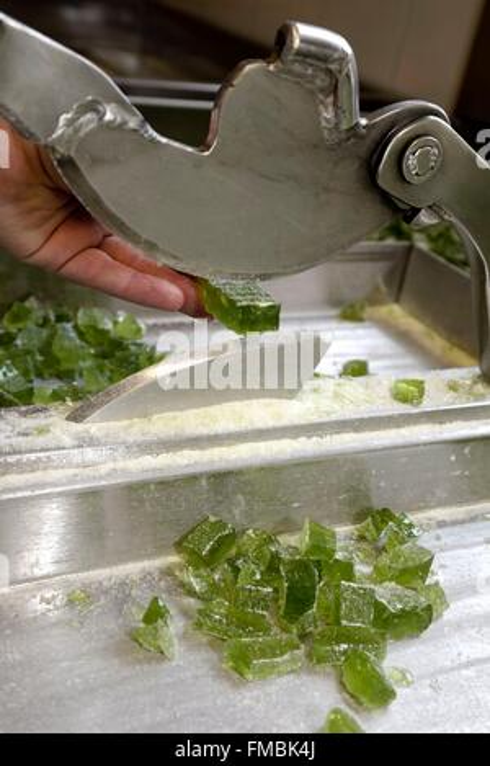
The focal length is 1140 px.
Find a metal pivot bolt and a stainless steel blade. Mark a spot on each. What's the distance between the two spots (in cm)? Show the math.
Metal pivot bolt: pixel (422, 160), depth ≈ 55.0 cm
Stainless steel blade: pixel (211, 379), depth ≈ 61.5 cm
Difference in the image plane ≈ 14.7 cm
Depth difference = 61.5 - 55.0 = 6.5 cm
Distance = √(difference in the image plane² + depth difference²) = √(14.7² + 6.5²) = 16.1 cm
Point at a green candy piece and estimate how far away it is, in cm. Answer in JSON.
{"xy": [240, 304], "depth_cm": 57.5}
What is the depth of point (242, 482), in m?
0.60
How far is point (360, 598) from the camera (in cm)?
56.7
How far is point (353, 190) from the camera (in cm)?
54.3
